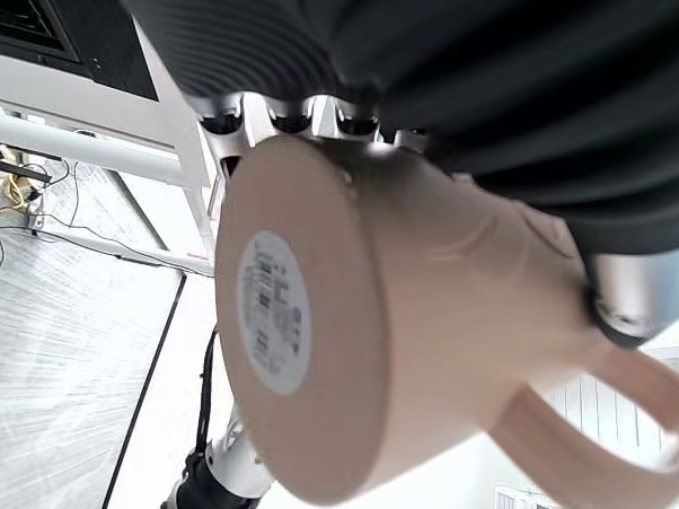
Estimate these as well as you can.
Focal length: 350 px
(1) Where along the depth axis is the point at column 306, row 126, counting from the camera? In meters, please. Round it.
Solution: Maybe 0.11 meters.
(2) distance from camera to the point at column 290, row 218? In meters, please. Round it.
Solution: I'd say 0.08 meters.
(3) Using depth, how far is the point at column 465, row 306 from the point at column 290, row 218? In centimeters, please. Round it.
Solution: About 4 centimeters.
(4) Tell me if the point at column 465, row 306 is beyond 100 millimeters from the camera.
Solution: no
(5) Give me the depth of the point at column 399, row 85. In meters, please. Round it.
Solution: The point at column 399, row 85 sits about 0.06 meters away.
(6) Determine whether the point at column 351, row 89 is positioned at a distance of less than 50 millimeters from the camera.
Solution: no
